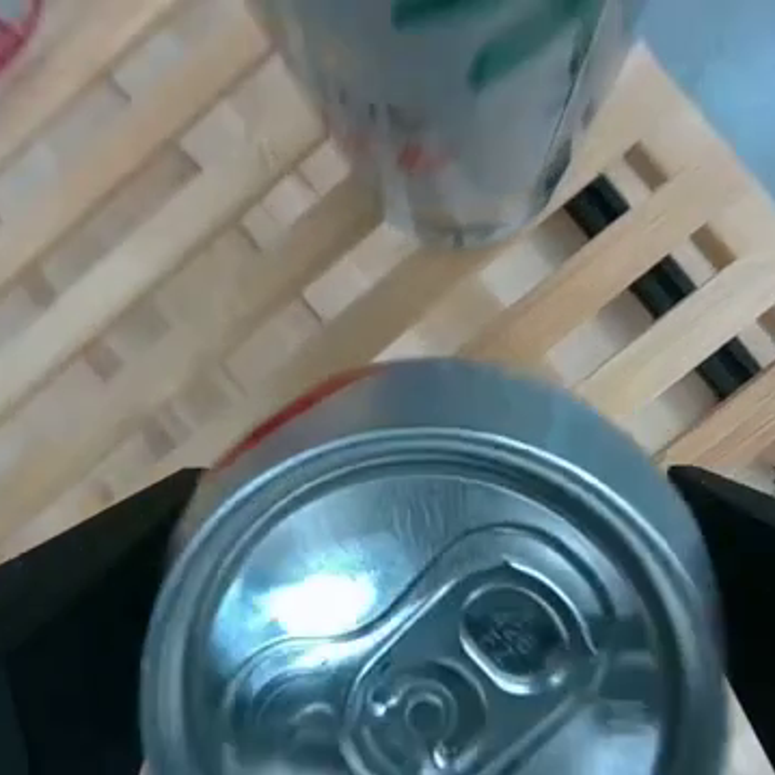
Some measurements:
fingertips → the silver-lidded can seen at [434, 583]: 4.0 cm
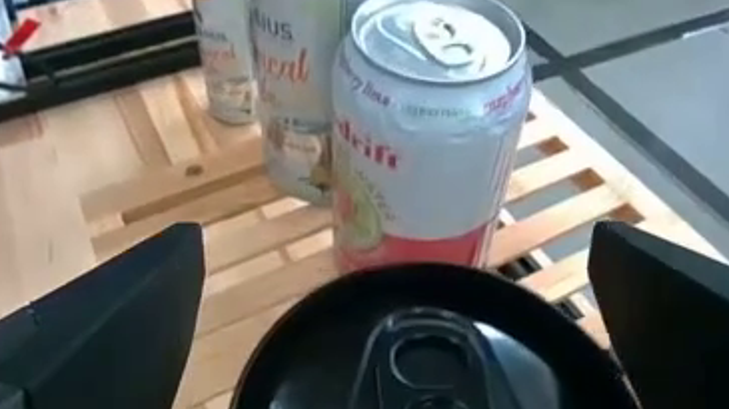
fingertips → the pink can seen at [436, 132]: 8.7 cm
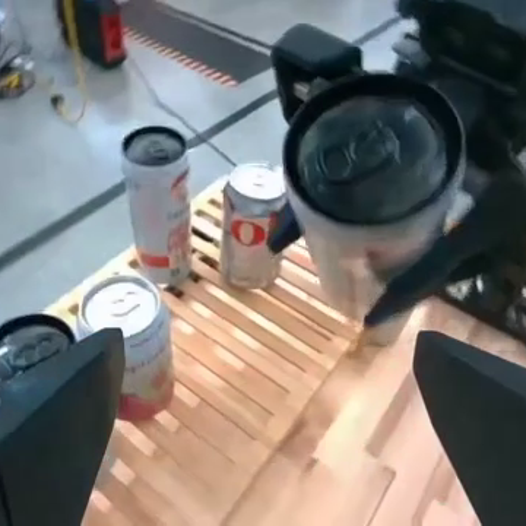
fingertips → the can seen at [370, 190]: 8.5 cm
